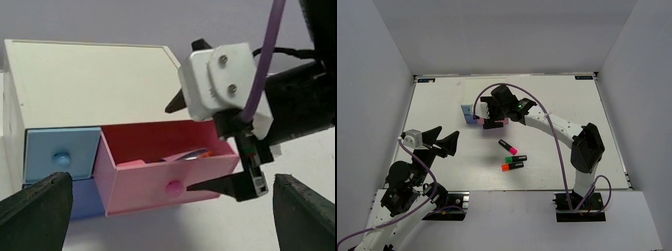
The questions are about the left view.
> Tell me if the light blue drawer near x=57, y=157 is beyond 22 inches from the camera.
Options: No | Yes
No
> Tell me if the periwinkle drawer near x=83, y=200 is beyond 30 inches from the camera.
Options: No | Yes
No
> Tell me if the surface at x=285, y=129 is beyond 23 inches from the camera.
Options: Yes | No
No
> Tell me if the surface at x=289, y=61 is beyond 60 inches from the camera.
Options: No | Yes
No
> Tell me if the surface at x=332, y=11 is beyond 7 inches from the camera.
Options: No | Yes
Yes
> Tell me if the surface at x=18, y=51 is beyond 9 inches from the camera.
Options: Yes | No
Yes
> Could you tell me how far apart the periwinkle drawer near x=83, y=200 and the light blue drawer near x=57, y=157 really are?
Options: 3.7 inches | 6.9 inches | 12.9 inches
3.7 inches
> Estimate how far from the lens the surface at x=147, y=135 is.
Options: 10.1 inches | 34.0 inches | 62.6 inches | 18.5 inches
18.5 inches
